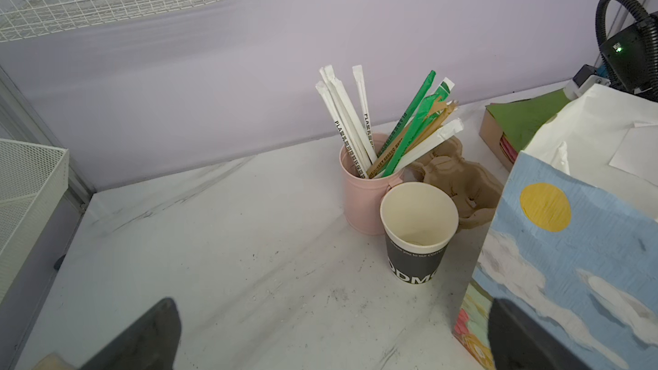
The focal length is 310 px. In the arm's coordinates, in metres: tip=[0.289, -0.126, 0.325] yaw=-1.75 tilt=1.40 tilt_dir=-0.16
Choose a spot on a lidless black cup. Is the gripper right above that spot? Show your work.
Lidless black cup: at (417, 247)
Going straight down, the gripper lands: below the image
Error right in the image ≈ 0.073 m
Error up in the image ≈ 0.158 m
Image right, in the arm's axes = (cos(yaw), sin(yaw)) = (cos(-1.75), sin(-1.75)) = (-0.178, -0.984)
Image up, in the arm's axes = (-sin(yaw), cos(yaw)) = (0.984, -0.178)
Move = error right · image right + error up · image up = 0.073 · (-0.178, -0.984) + 0.158 · (0.984, -0.178) = (0.142, -0.100) m
Goal = tip + move = (0.289, -0.126) + (0.142, -0.100) = (0.431, -0.226) m
Distance to move = √(0.142² + (-0.100)²) = 0.174 m
Lined up (within 0.02 m)? 0.174 ≥ 0.02, so no
